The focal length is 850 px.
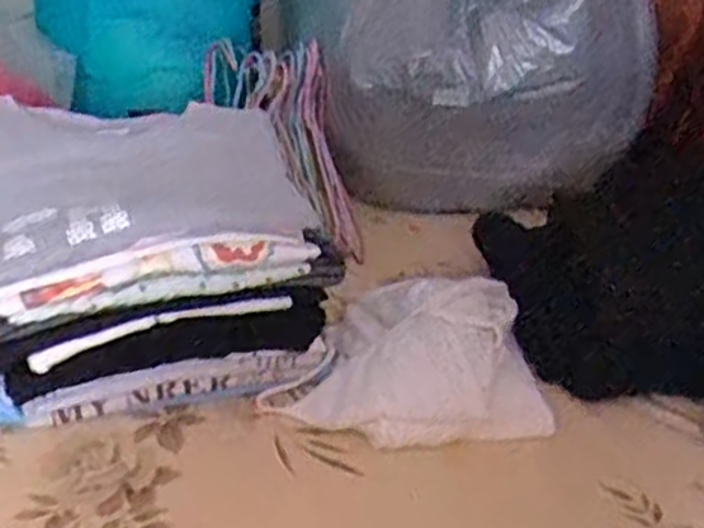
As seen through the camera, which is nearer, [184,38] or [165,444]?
[165,444]

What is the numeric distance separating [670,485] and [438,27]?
540mm

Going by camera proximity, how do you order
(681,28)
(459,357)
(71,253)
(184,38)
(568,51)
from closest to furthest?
(71,253) < (459,357) < (568,51) < (681,28) < (184,38)

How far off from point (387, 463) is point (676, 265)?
33.3cm

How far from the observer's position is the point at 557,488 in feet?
2.408

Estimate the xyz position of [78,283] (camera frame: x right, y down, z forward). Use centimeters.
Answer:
(-22.9, 1.6, 72.1)

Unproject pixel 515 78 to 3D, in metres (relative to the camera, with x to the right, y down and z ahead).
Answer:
(0.185, -0.210, 0.961)

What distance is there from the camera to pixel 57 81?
1.179 metres

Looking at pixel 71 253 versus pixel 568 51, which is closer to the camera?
pixel 71 253

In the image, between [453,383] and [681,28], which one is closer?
[453,383]

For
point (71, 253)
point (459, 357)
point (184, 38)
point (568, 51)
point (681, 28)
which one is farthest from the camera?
point (184, 38)

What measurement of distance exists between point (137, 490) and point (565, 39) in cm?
63.3

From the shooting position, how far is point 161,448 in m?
0.757

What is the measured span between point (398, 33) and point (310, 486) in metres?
0.535

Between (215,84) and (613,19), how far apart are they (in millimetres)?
498

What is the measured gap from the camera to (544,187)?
968mm

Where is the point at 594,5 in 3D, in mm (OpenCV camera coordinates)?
(264, -282, 924)

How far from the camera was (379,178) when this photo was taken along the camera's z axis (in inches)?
42.56

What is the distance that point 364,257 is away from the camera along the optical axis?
1.050 metres

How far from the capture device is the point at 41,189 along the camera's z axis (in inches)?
30.63

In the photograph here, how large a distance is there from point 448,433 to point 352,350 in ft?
0.498

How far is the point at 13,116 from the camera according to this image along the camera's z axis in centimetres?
82.5

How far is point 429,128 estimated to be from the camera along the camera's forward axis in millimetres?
1000
